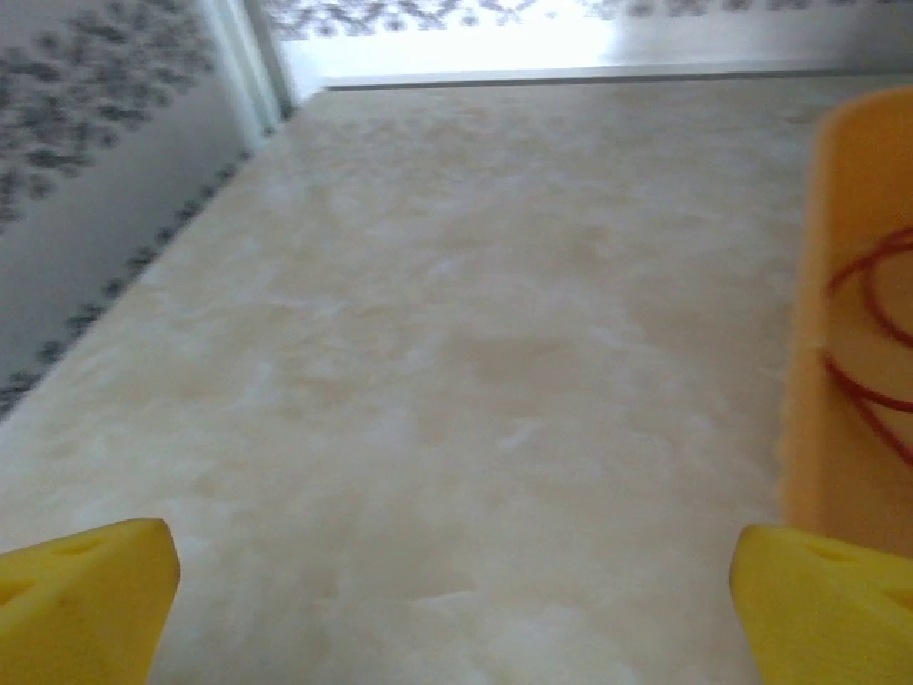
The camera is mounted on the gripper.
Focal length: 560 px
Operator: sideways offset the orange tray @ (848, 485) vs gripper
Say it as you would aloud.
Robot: right: twelve centimetres
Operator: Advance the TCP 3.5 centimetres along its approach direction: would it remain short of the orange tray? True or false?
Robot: true
